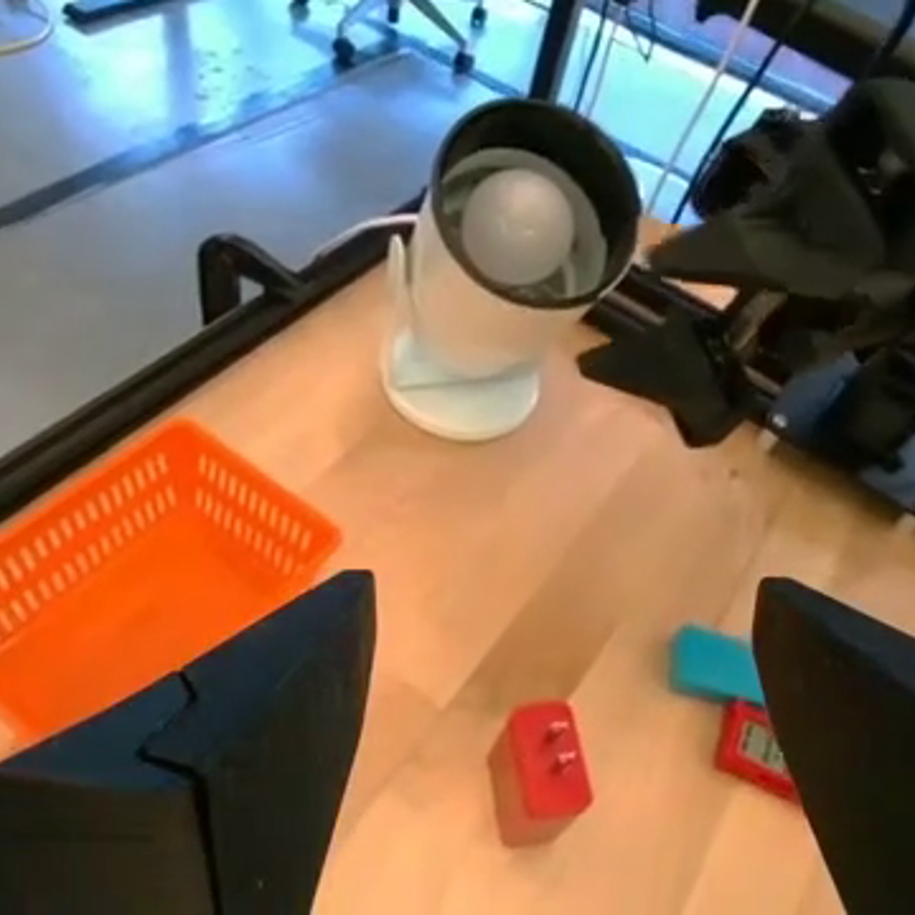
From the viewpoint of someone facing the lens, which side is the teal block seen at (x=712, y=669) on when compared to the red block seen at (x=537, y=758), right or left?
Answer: left
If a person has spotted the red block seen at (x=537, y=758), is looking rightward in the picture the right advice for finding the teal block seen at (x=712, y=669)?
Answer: yes
